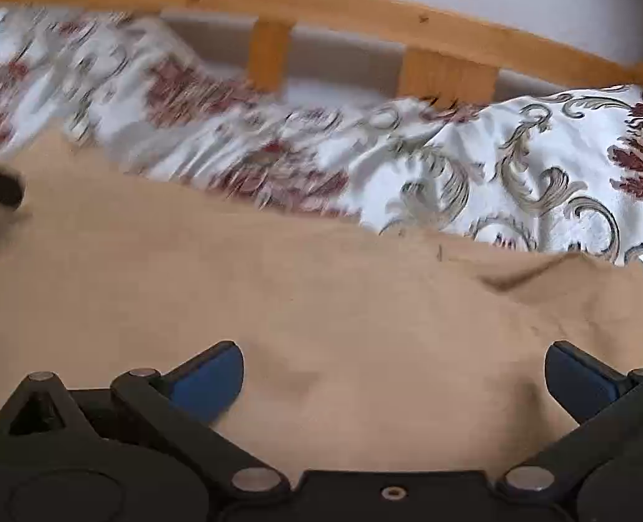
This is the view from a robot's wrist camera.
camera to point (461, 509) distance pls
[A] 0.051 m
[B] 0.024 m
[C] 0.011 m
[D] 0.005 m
[A] 0.051 m
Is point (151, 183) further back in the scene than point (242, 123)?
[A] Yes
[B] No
[B] No
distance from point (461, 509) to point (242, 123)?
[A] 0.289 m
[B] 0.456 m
[B] 0.456 m
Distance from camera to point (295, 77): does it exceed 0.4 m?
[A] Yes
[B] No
[A] Yes
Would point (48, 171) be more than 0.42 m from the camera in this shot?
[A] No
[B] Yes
[A] No
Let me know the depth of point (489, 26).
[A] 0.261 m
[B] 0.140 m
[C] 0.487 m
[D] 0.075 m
[C] 0.487 m
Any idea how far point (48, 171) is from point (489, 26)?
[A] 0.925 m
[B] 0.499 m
[B] 0.499 m
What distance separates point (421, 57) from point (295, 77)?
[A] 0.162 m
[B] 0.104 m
[A] 0.162 m
